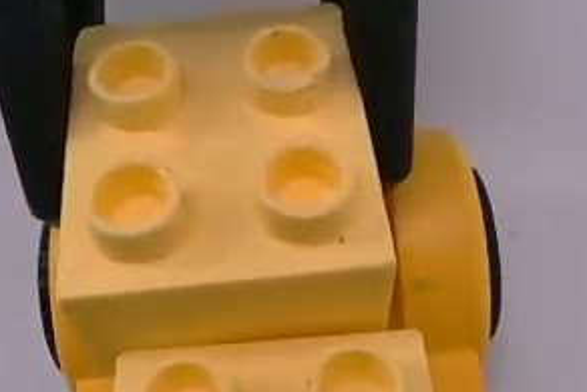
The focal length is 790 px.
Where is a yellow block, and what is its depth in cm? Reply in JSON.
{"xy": [435, 212], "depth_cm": 9.9}
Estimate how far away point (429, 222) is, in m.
0.10
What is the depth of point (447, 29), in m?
0.17
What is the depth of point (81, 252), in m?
0.08
